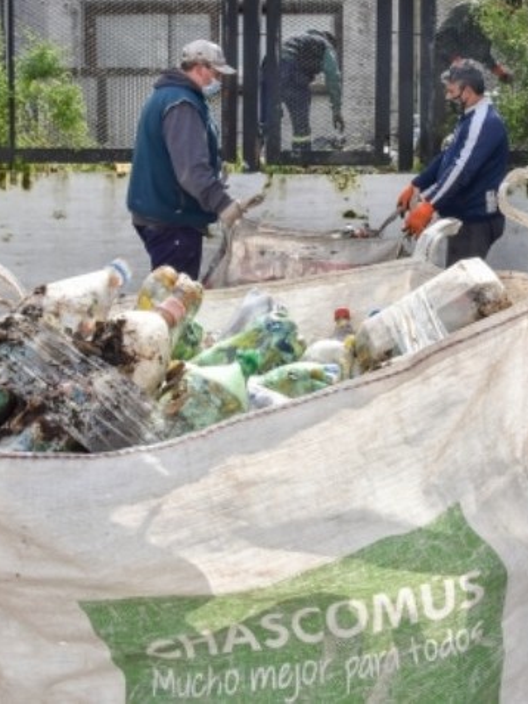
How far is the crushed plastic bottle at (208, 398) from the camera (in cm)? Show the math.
Edges: (157, 401), (249, 401)
True size ≈ 13.9 cm
Apparent size = 249 − 157 = 92 px
Focal length ≈ 1360 px
Depth = focal length × true size ÷ apparent size = 1360 × 13.9 ÷ 92 = 205.5 cm
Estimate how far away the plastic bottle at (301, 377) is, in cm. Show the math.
Edges: (262, 387), (337, 366)
True size ≈ 13.0 cm
Apparent size = √((337 − 262)² + (387 − 366)²) = 78 px
Depth = focal length × true size ÷ apparent size = 1360 × 13.0 ÷ 78 = 226.7 cm
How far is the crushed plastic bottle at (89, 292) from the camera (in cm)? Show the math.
Edges: (38, 305), (132, 272)
True size ≈ 15.8 cm
Apparent size = √((132 − 38)² + (305 − 272)²) = 100 px
Depth = focal length × true size ÷ apparent size = 1360 × 15.8 ÷ 100 = 214.9 cm
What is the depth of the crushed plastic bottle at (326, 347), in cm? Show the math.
Edges: (343, 305), (343, 379)
True size ≈ 13.1 cm
Apparent size = 379 − 305 = 74 px
Depth = focal length × true size ÷ apparent size = 1360 × 13.1 ÷ 74 = 240.8 cm
